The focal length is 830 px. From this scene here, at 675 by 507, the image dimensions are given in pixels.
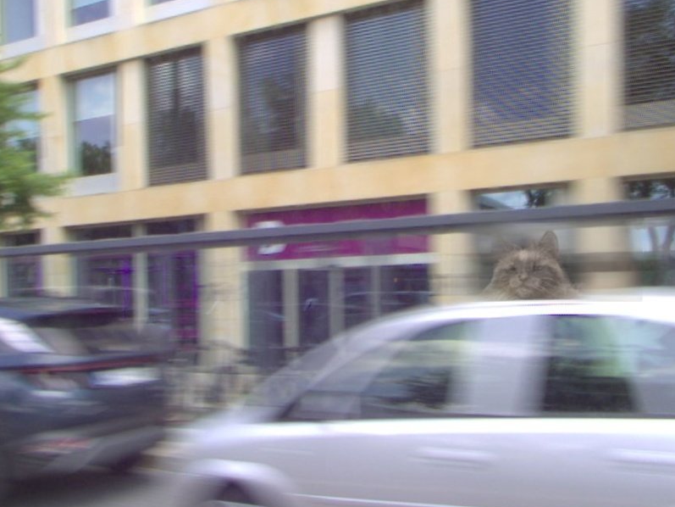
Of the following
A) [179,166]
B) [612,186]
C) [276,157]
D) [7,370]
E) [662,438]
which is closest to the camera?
[662,438]

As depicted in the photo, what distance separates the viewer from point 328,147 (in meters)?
17.4

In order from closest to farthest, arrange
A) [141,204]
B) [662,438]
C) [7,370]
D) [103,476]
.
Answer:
[662,438]
[7,370]
[103,476]
[141,204]

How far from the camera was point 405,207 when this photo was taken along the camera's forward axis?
55.3 feet

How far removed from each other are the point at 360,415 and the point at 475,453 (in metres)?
0.85

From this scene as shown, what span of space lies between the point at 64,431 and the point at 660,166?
11357 millimetres

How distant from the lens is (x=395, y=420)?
165 inches

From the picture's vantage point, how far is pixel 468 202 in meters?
16.1

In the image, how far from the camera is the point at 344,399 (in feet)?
14.3

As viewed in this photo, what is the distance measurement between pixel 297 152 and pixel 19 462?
41.8 ft

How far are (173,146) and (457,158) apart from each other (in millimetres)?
7336

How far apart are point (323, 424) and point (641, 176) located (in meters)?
11.6

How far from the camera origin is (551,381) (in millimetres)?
4509

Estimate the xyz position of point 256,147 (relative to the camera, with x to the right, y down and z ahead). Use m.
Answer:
(-1.85, -2.27, 18.87)

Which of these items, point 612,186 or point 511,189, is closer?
point 612,186

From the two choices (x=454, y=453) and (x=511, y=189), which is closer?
(x=454, y=453)

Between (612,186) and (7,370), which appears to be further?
(612,186)

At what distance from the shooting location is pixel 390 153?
17.1m

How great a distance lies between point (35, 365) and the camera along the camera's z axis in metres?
6.03

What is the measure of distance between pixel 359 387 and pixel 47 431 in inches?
110

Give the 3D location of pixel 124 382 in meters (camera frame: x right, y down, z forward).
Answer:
(-1.72, 1.00, 6.58)

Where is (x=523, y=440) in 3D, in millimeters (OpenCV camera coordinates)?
(874, 845, 3892)

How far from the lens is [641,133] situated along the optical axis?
14.5 m
